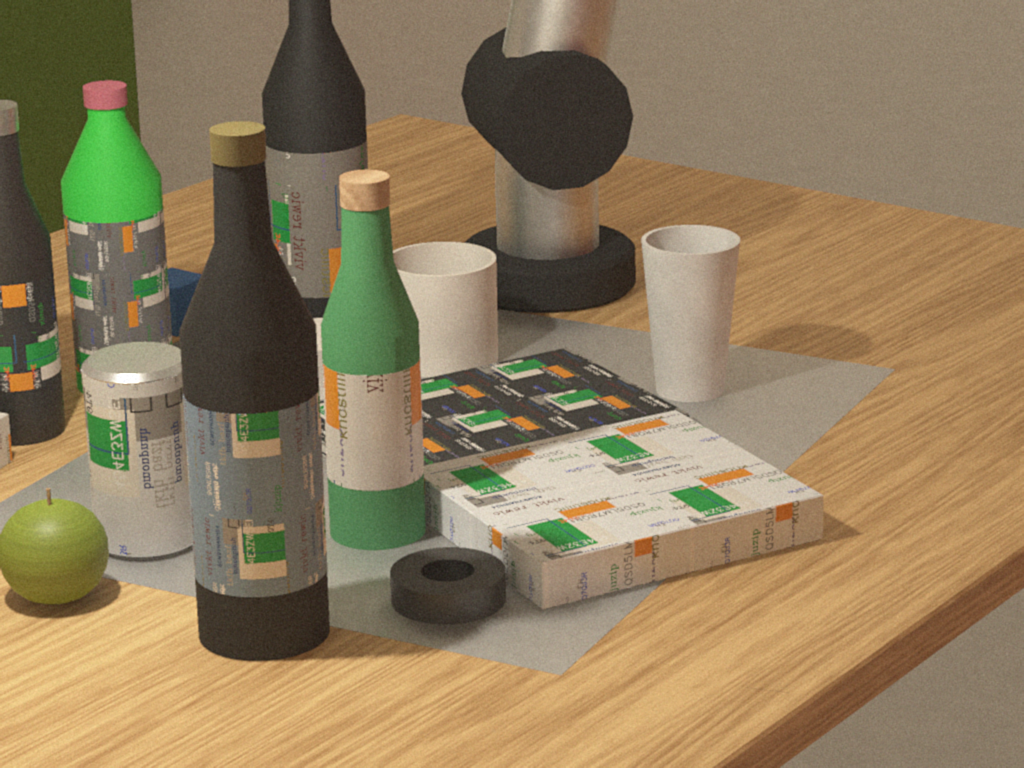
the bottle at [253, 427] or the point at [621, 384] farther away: The point at [621, 384].
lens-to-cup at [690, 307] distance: 191 cm.
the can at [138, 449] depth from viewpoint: 167 cm.
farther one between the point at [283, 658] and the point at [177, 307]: The point at [177, 307].
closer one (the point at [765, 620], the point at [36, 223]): The point at [765, 620].
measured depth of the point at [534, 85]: 206 cm.
